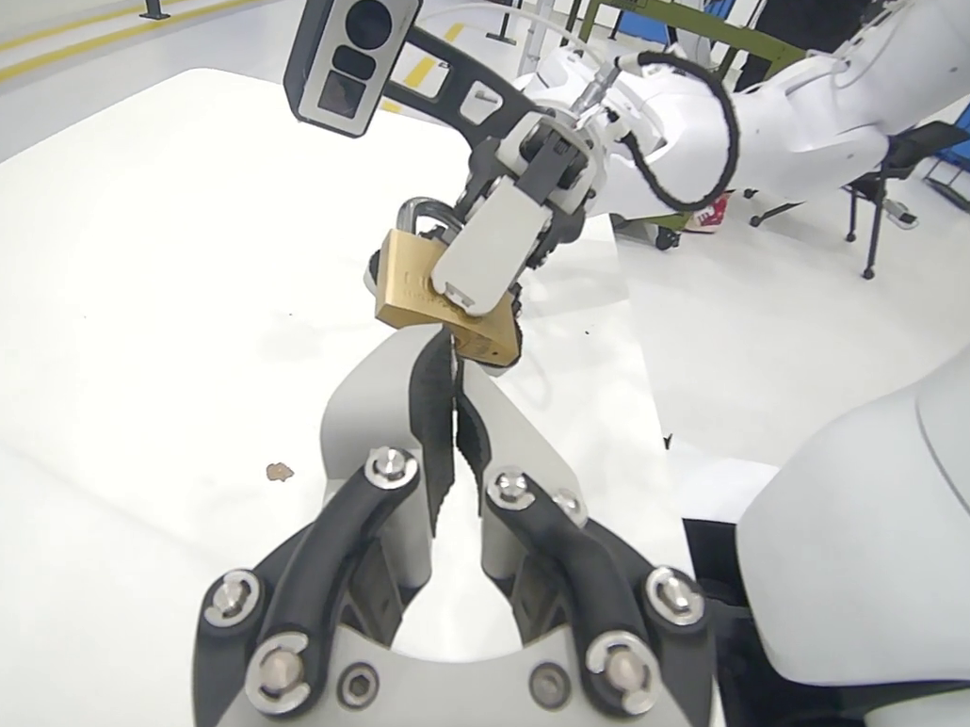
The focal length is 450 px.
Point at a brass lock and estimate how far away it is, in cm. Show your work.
Position in the image: (408, 300)
Opposite edges: (382, 247), (505, 365)
Apparent span = sqrt((505 - 382)^2 + (365 - 247)^2) = 170 px
True span: about 5.1 cm
Depth = focal length * true span / apparent span = 450 * 5.1 / 170 = 13.5 cm
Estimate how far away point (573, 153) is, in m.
0.154
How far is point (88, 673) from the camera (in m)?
0.165
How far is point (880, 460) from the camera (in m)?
0.277
